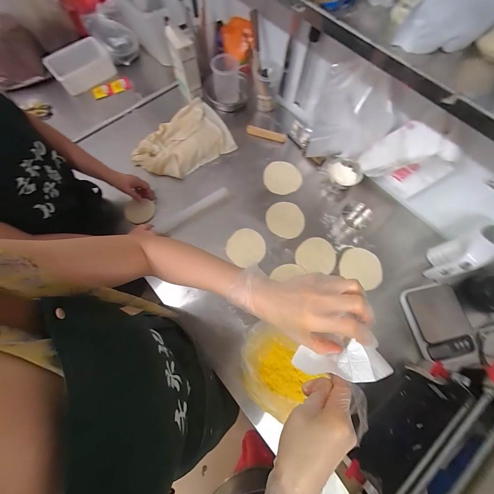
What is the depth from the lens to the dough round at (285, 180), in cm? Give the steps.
Edge pixels: (262, 178), (302, 178)
Actual size parallel to the image plane ~ 14.0 cm
Apparent size = 302 - 262 = 40 px
Focal length ~ 240 px
Depth = focal length * actual size / apparent size = 240 * 14.0 / 40 = 84.0 cm
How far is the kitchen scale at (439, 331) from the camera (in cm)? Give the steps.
Edge pixels: (423, 285), (458, 368)
Actual size parallel to the image plane ~ 25.1 cm
Apparent size = sqrt((458 - 423)**2 + (368 - 285)**2) = 90 px
Depth = focal length * actual size / apparent size = 240 * 25.1 / 90 = 66.9 cm
